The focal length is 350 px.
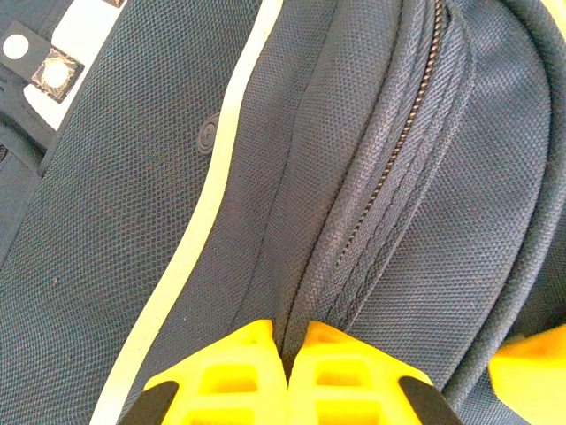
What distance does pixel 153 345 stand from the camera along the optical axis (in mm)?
138

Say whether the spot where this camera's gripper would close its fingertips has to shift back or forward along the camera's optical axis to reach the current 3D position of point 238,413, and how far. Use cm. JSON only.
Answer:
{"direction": "back", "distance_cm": 3.5}

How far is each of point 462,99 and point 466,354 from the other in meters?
0.066

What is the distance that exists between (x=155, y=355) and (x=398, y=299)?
97 millimetres

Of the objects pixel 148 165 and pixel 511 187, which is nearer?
pixel 511 187

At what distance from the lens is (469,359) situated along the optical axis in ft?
0.300

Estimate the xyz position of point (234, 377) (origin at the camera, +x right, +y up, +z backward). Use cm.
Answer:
(-1.0, -3.4, -7.2)

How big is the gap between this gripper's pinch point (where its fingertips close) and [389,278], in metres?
0.032

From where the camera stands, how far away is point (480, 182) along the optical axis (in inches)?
3.57

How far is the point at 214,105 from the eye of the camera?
0.144 m

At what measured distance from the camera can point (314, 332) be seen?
0.083m

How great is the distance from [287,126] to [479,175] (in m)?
0.056

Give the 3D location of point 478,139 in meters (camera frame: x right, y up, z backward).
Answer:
(0.052, 0.019, -0.092)

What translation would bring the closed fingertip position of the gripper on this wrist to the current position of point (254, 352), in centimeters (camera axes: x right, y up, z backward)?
(-0.8, 0.5, 2.0)

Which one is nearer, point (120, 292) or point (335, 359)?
point (335, 359)

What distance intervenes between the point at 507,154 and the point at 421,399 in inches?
2.63

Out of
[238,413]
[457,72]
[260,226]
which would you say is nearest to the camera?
[238,413]

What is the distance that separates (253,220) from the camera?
0.120 metres

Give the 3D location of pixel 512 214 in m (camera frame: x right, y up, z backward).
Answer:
(0.058, -0.001, -0.087)

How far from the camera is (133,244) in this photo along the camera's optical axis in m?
0.141

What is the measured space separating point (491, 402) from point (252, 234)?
0.093 meters

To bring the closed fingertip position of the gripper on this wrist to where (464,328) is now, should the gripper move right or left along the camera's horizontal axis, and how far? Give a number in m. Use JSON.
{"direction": "right", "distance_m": 0.046}

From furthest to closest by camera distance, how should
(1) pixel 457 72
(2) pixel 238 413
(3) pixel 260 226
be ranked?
(3) pixel 260 226
(1) pixel 457 72
(2) pixel 238 413

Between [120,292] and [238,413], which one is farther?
[120,292]

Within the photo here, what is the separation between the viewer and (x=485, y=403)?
0.109 metres

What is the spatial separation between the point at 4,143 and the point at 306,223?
0.203 m

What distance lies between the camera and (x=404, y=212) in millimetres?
87
